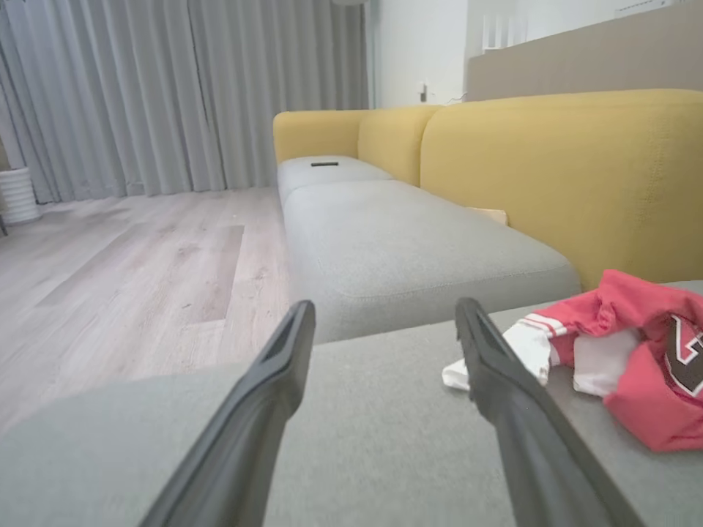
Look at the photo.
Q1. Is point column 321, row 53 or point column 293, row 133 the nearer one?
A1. point column 293, row 133

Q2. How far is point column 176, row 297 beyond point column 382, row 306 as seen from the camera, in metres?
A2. 0.80

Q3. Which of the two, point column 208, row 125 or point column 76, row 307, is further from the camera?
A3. point column 208, row 125

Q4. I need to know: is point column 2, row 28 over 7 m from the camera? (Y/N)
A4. N

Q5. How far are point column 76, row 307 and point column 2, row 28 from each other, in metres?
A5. 2.93

